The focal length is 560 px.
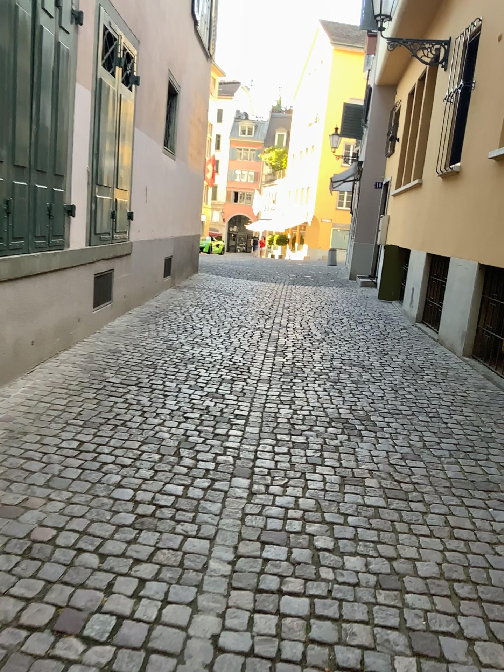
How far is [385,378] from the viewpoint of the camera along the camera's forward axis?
480cm

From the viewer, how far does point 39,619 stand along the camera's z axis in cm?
170

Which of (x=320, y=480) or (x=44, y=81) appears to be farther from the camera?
(x=44, y=81)

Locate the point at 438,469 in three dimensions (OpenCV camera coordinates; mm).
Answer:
(1015, 765, 3010)

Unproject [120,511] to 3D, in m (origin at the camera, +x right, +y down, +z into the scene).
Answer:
(-0.55, 0.77, 2.34)

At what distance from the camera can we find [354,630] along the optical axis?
1760 mm

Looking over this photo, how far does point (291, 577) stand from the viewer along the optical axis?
6.60ft

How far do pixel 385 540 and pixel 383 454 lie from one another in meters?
0.95

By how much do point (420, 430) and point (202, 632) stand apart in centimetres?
231

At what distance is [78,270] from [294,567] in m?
3.55

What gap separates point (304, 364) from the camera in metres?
4.99

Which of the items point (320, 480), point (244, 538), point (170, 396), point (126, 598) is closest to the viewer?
point (126, 598)

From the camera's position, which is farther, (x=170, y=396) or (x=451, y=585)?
(x=170, y=396)

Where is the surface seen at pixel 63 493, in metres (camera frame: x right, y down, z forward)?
(-0.82, 0.72, 2.44)

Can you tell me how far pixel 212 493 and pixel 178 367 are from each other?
204 cm

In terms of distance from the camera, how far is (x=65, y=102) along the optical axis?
4156mm

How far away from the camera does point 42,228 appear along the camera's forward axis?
405 cm

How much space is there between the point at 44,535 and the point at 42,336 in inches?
92.0

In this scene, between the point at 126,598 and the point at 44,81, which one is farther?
the point at 44,81

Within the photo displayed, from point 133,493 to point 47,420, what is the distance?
3.31 feet

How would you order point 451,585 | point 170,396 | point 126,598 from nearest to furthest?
point 126,598 < point 451,585 < point 170,396

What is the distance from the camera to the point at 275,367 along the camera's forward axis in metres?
4.84

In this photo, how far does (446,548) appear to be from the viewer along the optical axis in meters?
2.25
